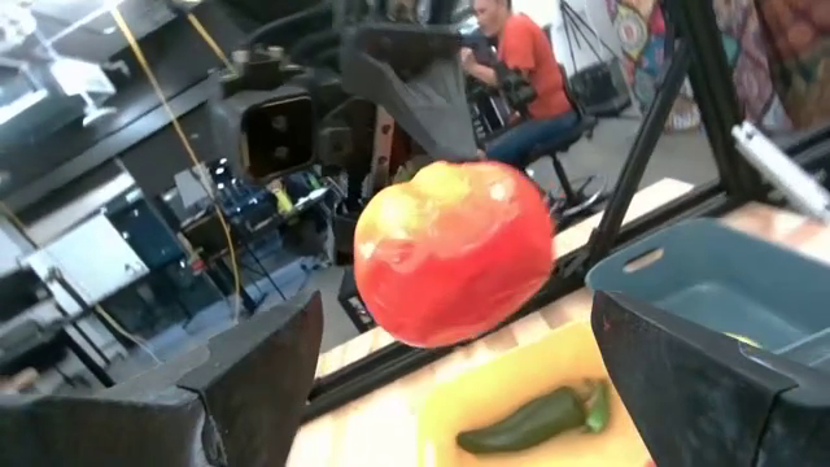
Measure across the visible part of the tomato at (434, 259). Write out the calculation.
Real size ≈ 7.7 cm
Endpoints: (361, 296), (545, 204)
Size in the image = √((545 − 361)² + (296 − 204)²) = 206 px
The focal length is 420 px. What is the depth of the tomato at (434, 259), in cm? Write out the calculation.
Distance from the camera = focal length × real size ÷ size in the image = 420 × 7.7 ÷ 206 = 15.7 cm
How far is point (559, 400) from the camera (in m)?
0.394
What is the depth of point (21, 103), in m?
3.227
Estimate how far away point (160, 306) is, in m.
3.759
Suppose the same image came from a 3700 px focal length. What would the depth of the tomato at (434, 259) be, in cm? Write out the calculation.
Distance from the camera = focal length × real size ÷ size in the image = 3700 × 7.7 ÷ 206 = 138.3 cm
